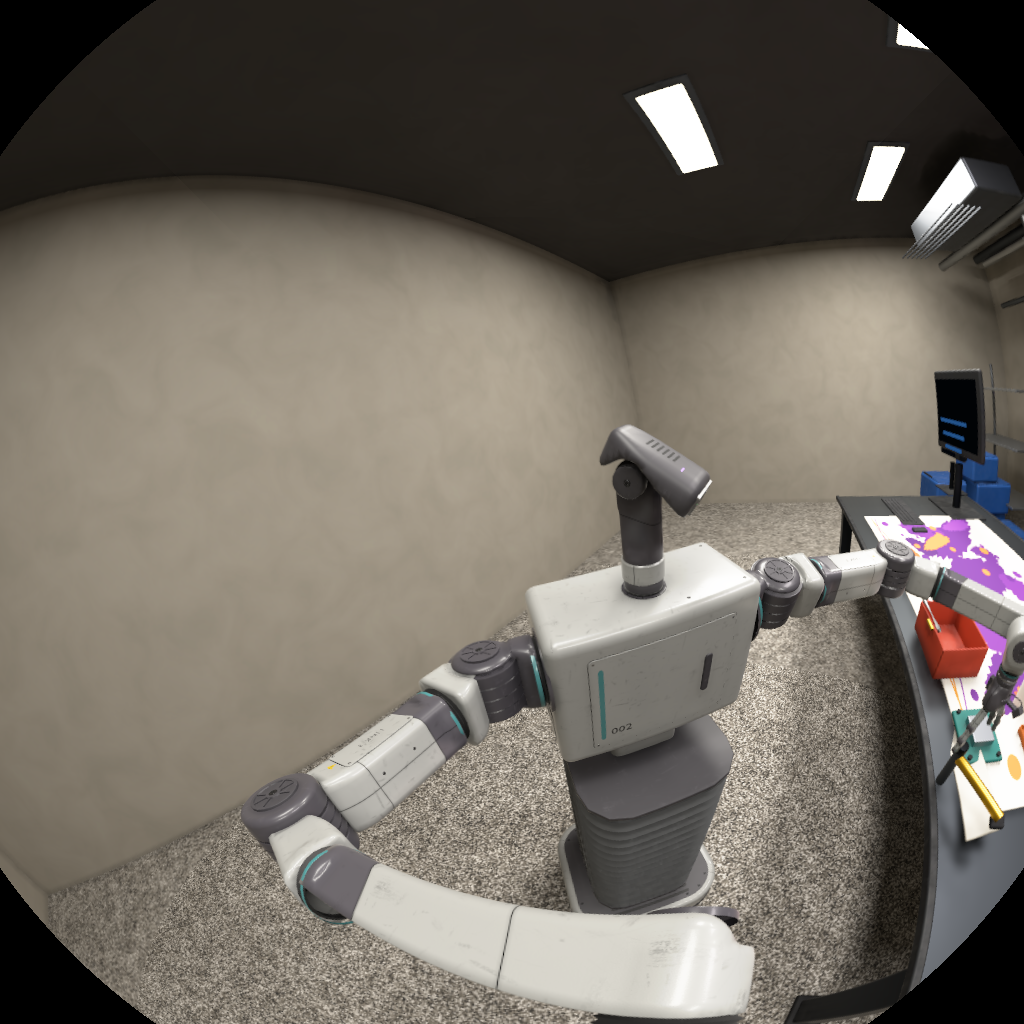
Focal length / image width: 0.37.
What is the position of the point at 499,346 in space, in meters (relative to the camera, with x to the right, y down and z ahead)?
(-0.107, -1.421, 3.015)

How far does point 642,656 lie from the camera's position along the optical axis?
46.6 centimetres

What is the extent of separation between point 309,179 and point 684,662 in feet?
10.056

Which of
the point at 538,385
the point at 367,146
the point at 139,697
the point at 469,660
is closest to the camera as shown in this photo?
the point at 469,660

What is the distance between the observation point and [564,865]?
84.6 cm

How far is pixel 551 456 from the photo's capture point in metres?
3.595

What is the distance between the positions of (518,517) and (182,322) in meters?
2.815

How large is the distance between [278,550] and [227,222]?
1934 millimetres

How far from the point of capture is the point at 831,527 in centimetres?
321.8

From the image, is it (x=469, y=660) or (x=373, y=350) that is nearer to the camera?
(x=469, y=660)

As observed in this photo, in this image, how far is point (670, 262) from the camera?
4.177 metres

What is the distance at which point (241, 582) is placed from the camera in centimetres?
152.2

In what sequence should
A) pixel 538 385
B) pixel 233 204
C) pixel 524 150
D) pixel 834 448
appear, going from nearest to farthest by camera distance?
pixel 233 204 → pixel 524 150 → pixel 538 385 → pixel 834 448

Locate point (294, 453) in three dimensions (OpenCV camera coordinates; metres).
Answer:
(-1.159, -0.312, 1.757)

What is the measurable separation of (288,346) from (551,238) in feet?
10.187

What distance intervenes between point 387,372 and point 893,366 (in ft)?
19.107

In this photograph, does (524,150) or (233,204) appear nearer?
(233,204)

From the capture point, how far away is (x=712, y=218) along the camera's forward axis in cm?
279.2

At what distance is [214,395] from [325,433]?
678 millimetres

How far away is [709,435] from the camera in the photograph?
4823mm

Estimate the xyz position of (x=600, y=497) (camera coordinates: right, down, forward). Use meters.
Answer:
(1.055, -0.173, 4.396)

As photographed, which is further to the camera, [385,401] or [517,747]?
[385,401]

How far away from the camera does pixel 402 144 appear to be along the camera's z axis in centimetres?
147.9
